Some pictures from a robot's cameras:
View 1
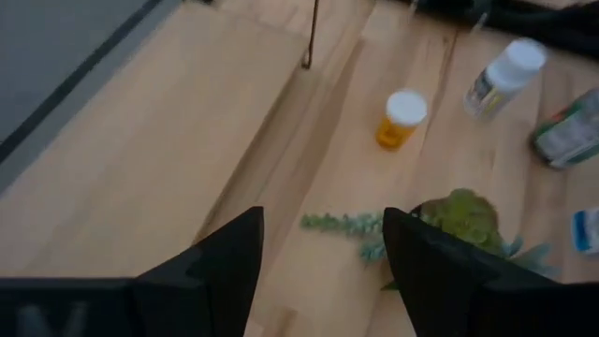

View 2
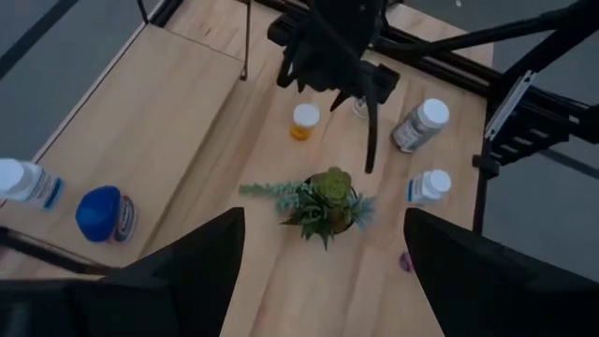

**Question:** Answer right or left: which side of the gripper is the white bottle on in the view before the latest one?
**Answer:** right

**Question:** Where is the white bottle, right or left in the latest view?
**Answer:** left

